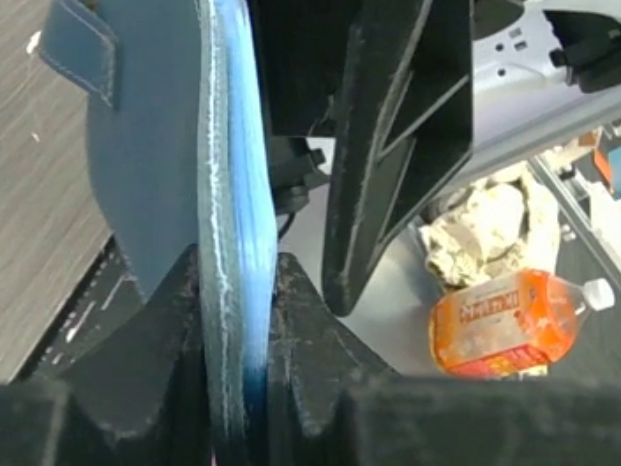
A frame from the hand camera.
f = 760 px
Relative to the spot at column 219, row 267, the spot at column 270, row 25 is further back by 0.109m.
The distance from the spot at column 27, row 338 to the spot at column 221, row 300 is 0.455m.
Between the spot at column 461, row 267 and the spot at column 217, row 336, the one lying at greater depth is the spot at column 461, row 267.
